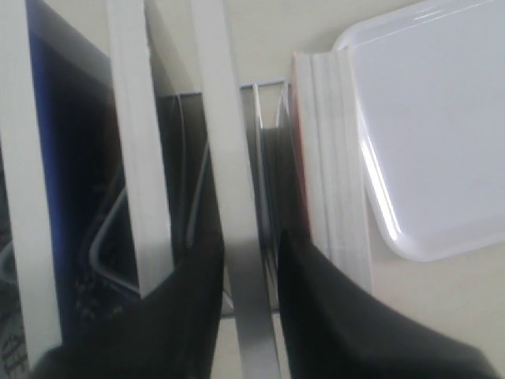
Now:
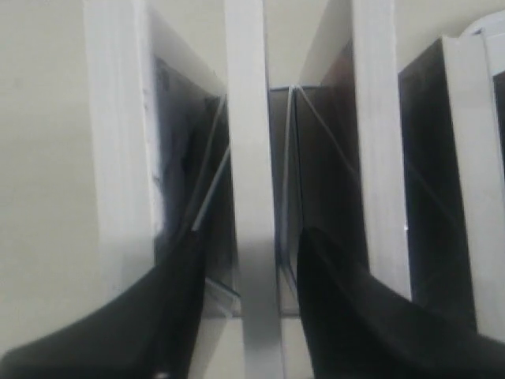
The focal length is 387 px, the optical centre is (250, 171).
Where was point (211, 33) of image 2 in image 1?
[102, 44]
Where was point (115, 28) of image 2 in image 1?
out of view
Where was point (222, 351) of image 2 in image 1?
hidden
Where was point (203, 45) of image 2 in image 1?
hidden
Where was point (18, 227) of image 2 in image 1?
out of view
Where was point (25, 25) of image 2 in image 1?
out of view
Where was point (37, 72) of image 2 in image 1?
out of view
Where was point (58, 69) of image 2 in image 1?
out of view
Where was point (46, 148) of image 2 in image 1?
out of view
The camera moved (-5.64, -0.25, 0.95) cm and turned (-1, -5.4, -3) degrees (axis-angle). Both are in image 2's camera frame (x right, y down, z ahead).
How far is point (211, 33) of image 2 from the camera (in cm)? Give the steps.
Same point in image 1: (102, 44)
Lens distortion: small
Corrected for the turn = (102, 44) rotated by (1, 5.4, 3) degrees = (148, 34)
Disparity in x = 148 - 211 = -63 px
Pixels from centre = 148 - 250 = -102 px
Depth = (focal length · move right - pixels from centre · move ahead) / disparity = (387 · (-5.64) - (-102) · 0.95) / (-63) = (-2182.68 - (-96.9)) / (-63) = -2085.78 / (-63) = 33.1 cm
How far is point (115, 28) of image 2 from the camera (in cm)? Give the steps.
Same point in image 1: out of view, so can't triangulate
Estimated depth ≈ 12.0 cm
